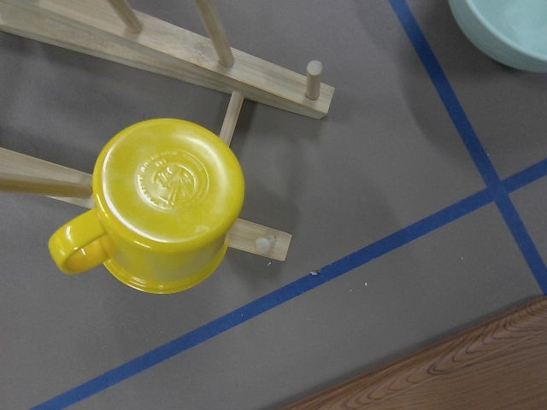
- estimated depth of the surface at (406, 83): 27.5 cm.
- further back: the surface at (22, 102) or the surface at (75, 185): The surface at (22, 102).
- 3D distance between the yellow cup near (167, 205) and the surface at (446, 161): 19.5 cm.
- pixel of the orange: Not in this picture.
